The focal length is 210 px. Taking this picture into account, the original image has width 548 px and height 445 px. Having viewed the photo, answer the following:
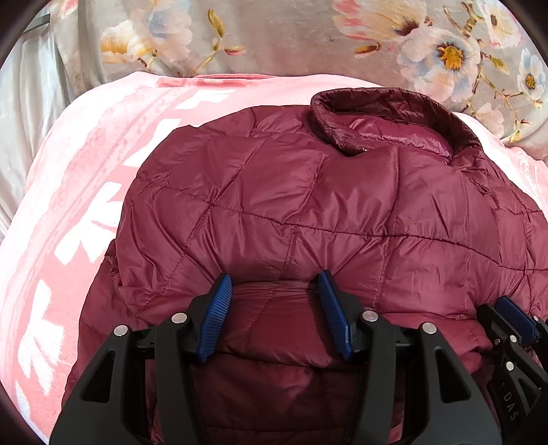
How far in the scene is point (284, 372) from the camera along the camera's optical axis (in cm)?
7.4

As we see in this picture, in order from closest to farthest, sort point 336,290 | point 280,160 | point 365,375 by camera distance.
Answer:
point 365,375
point 336,290
point 280,160

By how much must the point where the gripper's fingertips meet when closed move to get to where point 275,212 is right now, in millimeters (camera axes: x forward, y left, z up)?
(1, -1, 41)

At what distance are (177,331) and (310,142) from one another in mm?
192

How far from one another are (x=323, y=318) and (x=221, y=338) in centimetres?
4.9

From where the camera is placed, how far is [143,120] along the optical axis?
28.0cm

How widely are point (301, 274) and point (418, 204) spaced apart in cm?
8.7

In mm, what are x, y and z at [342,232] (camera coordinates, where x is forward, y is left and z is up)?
(118, -40, -6)

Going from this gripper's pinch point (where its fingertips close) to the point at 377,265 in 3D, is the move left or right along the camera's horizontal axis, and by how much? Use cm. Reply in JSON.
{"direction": "right", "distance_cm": 5.7}

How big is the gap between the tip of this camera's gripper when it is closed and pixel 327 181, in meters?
0.075

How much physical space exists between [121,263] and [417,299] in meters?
0.177

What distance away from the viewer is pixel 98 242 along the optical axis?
0.150 meters

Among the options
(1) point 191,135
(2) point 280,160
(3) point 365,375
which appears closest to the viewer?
(3) point 365,375

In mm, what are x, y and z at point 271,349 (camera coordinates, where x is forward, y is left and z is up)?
(79, 1, -54)

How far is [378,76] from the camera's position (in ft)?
1.039

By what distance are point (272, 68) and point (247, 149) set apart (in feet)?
0.999

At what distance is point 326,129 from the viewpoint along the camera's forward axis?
19.5 cm

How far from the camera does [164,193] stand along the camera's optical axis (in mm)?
141

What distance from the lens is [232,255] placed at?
0.395 ft

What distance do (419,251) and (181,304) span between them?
13.6 cm

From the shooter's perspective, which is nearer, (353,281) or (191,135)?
(353,281)

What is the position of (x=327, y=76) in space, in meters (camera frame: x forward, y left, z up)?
(0.331, -0.106, 0.284)

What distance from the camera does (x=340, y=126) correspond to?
19.3 centimetres

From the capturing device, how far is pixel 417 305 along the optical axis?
8.7cm

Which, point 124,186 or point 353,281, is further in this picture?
point 124,186

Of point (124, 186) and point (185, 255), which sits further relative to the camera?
point (124, 186)

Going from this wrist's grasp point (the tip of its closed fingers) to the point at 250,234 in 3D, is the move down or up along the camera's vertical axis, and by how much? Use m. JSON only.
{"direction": "up", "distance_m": 0.027}
